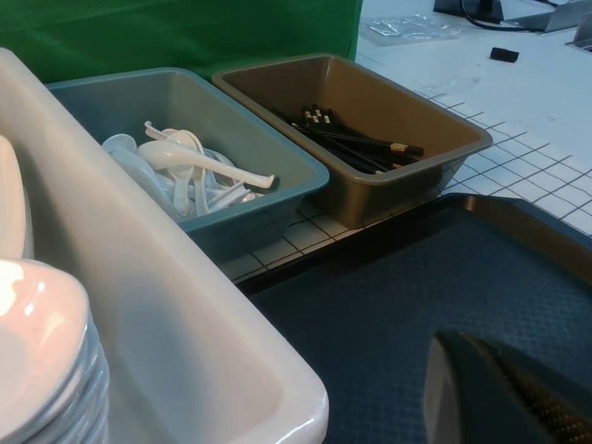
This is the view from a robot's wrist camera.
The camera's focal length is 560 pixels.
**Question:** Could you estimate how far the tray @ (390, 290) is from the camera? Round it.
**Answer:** 55 cm

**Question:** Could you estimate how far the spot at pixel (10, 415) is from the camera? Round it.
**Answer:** 23 cm

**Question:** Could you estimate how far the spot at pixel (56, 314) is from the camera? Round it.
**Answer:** 28 cm

